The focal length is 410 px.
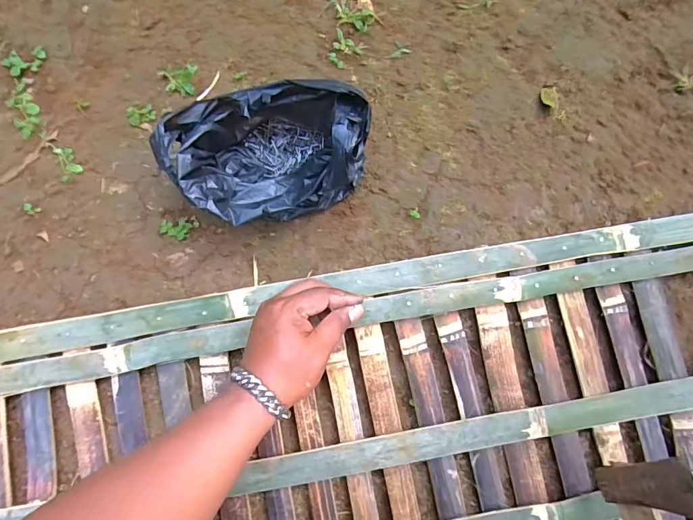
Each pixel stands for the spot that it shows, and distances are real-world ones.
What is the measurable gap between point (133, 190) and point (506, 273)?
0.448 metres

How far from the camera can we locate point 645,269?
475mm

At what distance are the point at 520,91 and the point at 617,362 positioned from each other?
1.130 feet

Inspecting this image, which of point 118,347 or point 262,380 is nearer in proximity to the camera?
point 262,380

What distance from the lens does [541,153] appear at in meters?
0.516

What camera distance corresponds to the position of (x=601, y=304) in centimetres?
47.7

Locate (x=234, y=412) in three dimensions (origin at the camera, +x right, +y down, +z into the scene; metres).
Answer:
(-0.087, 0.119, 0.322)

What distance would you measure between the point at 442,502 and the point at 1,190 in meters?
0.616

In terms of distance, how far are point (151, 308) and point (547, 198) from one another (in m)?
0.474

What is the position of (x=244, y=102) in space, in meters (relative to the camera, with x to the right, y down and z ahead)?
(-0.102, -0.158, 0.413)

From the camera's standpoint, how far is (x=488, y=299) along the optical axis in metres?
0.458

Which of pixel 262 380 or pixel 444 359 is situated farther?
pixel 444 359

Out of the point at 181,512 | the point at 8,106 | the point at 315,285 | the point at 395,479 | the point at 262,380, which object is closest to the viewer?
the point at 181,512

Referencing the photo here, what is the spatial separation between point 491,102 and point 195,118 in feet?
1.164

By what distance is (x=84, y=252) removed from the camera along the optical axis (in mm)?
481

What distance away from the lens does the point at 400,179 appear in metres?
0.500

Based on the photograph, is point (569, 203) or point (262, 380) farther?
point (569, 203)

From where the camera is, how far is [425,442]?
431 millimetres

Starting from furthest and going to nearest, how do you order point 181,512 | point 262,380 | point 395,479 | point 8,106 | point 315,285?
point 8,106, point 395,479, point 315,285, point 262,380, point 181,512

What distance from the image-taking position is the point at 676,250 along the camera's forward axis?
48.5 cm

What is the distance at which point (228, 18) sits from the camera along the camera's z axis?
0.528 metres

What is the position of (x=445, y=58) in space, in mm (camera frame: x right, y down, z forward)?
(125, -254, 524)

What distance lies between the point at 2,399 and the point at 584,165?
2.352 feet
